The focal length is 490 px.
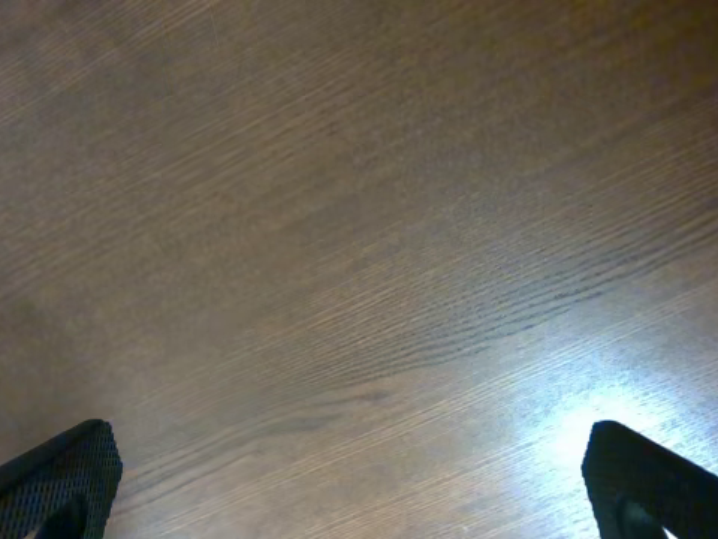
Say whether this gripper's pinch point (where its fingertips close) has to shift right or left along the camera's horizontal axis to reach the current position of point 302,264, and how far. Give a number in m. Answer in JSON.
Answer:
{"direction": "left", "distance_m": 0.035}

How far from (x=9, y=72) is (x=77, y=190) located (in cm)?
8.6

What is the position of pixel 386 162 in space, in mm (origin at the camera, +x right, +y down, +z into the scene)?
(18, -69, 314)

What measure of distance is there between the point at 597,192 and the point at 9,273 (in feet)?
1.305

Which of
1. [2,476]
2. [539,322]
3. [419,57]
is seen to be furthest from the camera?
[539,322]

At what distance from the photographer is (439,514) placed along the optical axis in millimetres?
347

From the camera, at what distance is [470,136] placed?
1.023ft

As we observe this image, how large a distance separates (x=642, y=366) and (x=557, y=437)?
7.5cm

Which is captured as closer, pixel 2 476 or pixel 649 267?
pixel 2 476

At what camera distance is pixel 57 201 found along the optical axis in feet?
1.045

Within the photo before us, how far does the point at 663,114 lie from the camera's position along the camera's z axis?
309mm

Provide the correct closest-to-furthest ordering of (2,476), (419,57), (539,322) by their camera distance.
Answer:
1. (2,476)
2. (419,57)
3. (539,322)

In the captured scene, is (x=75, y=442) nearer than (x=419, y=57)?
Yes

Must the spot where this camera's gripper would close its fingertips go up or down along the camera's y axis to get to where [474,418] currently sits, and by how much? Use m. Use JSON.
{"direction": "down", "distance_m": 0.068}

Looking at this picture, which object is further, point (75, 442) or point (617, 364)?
point (617, 364)

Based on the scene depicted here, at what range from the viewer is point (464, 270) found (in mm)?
323

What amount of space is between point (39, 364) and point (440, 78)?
0.335m

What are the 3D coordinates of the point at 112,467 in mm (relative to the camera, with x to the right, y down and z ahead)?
(-49, 39, 94)

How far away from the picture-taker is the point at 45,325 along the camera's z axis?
33.0cm

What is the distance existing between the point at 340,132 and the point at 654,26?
0.206 m

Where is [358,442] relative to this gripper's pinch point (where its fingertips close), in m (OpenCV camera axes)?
(0.002, 0.086, 0.245)

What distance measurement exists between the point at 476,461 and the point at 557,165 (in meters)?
0.208

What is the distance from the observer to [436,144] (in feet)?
1.026

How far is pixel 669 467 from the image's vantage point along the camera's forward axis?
73 millimetres

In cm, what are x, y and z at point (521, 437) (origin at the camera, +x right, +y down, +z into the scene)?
(11.2, 11.7, 33.8)

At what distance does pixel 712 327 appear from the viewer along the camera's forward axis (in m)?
0.327

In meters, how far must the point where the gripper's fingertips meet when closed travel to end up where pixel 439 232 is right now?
0.239
